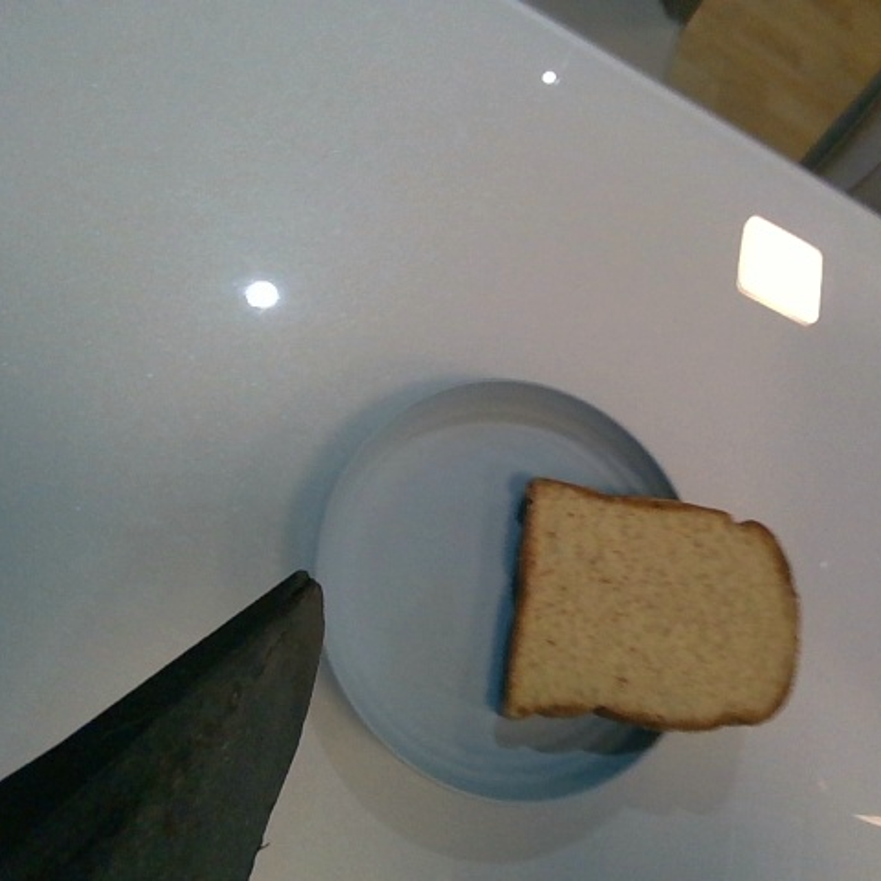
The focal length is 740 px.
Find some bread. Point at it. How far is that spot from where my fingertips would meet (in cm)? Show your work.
Where the fingertips would meet: at (617, 605), depth: about 10.2 cm
Bread: at (646, 608), depth: about 35.2 cm
Forward = object depth - fingertip depth = 35.2 - 10.2 = 25.0 cm
Right of the fingertips: about 3.6 cm
Down from the fingertips: about 5.4 cm
Straight-line distance = sqrt(forward^2 + right^2 + down^2) = sqrt(25.0^2 + 3.6^2 + 5.4^2) = 25.8 cm
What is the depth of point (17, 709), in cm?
26.6
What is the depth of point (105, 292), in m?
0.336
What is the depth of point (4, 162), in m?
0.340
